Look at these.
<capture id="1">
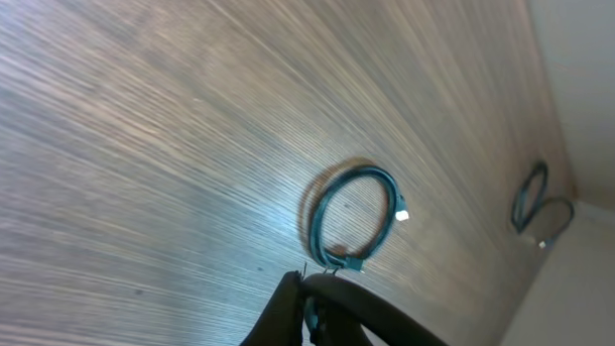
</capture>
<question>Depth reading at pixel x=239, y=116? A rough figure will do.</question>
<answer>23 centimetres.</answer>
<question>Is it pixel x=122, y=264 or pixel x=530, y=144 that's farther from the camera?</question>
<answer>Pixel x=530, y=144.</answer>
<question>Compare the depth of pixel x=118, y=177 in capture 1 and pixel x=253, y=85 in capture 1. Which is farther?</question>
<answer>Pixel x=253, y=85 in capture 1.</answer>
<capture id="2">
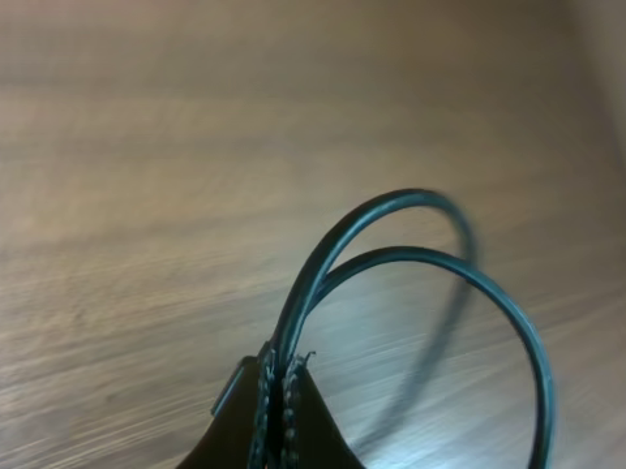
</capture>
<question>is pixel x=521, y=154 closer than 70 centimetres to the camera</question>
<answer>Yep.</answer>
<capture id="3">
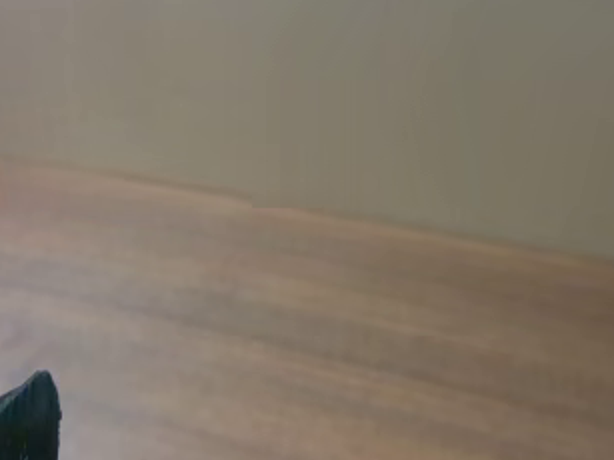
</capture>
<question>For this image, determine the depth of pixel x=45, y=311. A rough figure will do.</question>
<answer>55 centimetres.</answer>
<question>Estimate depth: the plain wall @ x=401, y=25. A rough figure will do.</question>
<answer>60 centimetres.</answer>
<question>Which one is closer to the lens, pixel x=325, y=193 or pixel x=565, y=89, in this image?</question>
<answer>Pixel x=565, y=89.</answer>
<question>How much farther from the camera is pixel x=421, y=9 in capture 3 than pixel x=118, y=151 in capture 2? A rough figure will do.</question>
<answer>32 centimetres.</answer>
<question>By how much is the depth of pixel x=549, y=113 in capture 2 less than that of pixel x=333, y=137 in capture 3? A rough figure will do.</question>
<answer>13 centimetres.</answer>
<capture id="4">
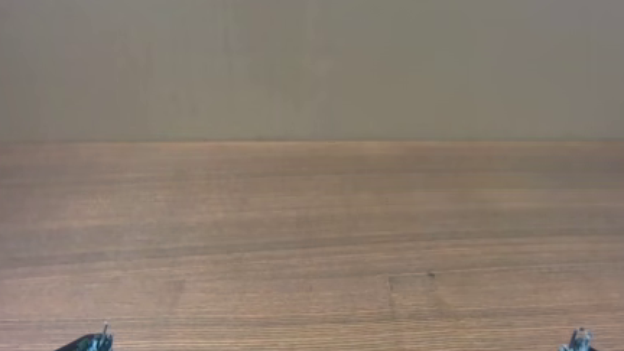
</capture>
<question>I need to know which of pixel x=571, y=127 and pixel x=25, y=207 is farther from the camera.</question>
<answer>Pixel x=571, y=127.</answer>
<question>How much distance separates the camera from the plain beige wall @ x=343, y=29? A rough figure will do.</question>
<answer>57 centimetres.</answer>
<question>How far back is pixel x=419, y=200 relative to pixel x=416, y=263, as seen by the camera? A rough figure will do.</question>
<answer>10 centimetres.</answer>
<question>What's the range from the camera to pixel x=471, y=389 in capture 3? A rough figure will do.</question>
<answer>45 centimetres.</answer>
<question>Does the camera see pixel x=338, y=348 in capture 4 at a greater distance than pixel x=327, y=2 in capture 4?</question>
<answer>Nope.</answer>
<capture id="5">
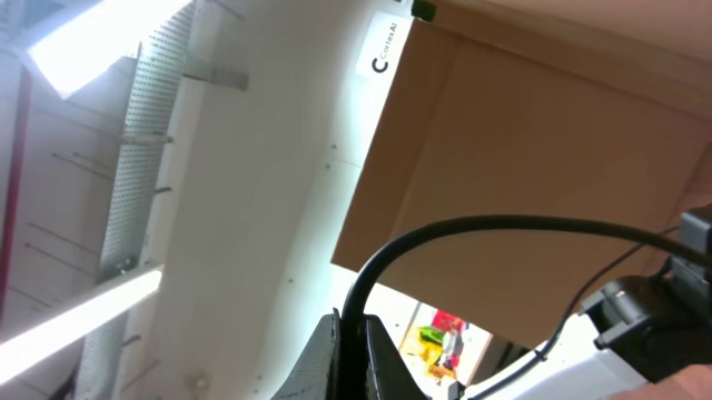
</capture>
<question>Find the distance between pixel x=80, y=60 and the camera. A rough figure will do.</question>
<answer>128 centimetres.</answer>
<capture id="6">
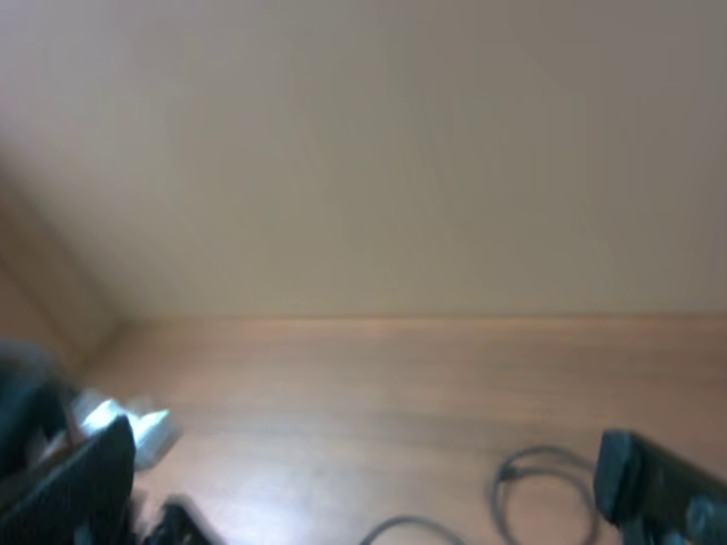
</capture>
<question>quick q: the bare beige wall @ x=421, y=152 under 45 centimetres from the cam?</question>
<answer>Nope.</answer>
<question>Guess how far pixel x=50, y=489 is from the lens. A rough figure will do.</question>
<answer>7 centimetres.</answer>
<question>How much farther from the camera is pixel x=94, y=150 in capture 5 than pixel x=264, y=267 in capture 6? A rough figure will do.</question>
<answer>95 centimetres.</answer>
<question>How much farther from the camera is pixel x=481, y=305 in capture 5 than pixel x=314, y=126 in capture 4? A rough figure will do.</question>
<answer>35 centimetres.</answer>
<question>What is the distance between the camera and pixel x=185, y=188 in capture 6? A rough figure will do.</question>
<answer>78 centimetres.</answer>
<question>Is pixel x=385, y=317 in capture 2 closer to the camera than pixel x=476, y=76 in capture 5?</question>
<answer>Yep.</answer>
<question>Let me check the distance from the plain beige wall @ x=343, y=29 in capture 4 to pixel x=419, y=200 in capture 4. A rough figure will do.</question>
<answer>23 centimetres.</answer>
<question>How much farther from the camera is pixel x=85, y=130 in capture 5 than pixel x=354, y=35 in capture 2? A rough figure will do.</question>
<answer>140 centimetres.</answer>
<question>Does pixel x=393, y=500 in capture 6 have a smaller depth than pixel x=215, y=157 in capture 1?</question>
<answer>Nope.</answer>
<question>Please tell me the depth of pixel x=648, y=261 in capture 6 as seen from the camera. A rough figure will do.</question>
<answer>61 centimetres.</answer>
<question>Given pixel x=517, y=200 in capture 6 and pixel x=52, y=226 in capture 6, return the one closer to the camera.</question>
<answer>Pixel x=517, y=200 in capture 6.</answer>
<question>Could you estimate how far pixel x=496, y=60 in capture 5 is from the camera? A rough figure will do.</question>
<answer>89 centimetres.</answer>
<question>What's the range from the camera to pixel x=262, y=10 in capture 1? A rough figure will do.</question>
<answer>22 centimetres.</answer>
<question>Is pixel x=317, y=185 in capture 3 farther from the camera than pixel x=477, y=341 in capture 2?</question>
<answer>Yep.</answer>
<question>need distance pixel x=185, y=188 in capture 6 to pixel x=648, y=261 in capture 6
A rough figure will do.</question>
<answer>67 centimetres.</answer>
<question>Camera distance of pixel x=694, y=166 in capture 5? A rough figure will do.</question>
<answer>83 centimetres.</answer>
